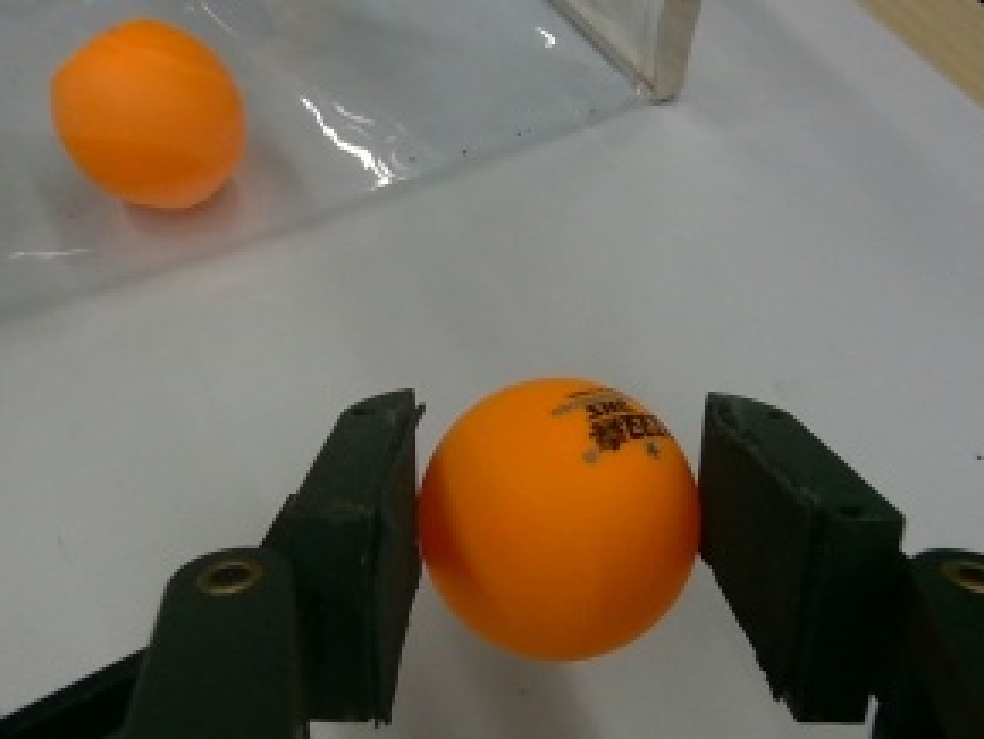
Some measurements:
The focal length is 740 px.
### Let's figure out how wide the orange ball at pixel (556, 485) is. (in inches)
roughly 1.3 in

